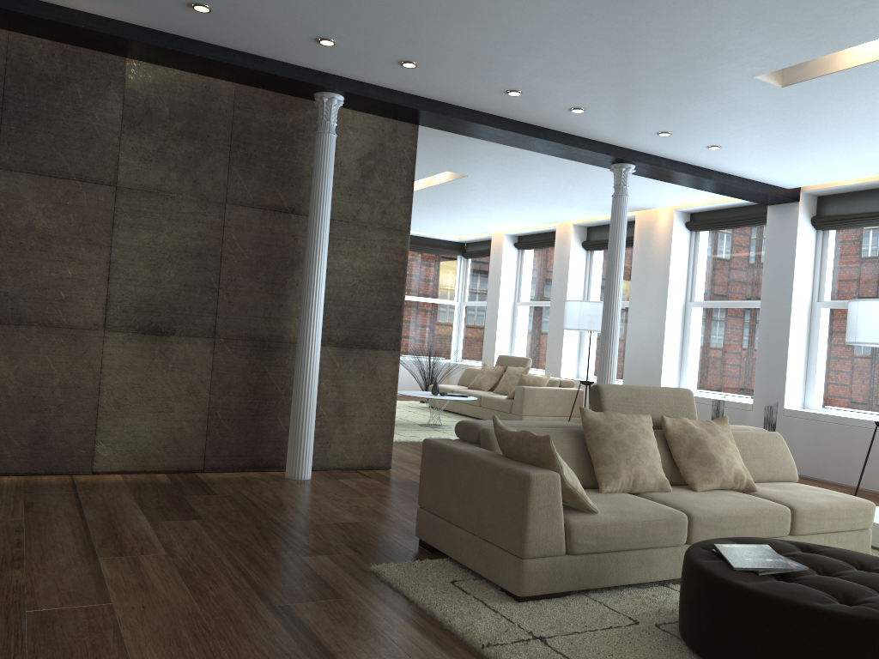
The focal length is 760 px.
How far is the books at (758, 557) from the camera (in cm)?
300.4
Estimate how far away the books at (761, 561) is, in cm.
300.2
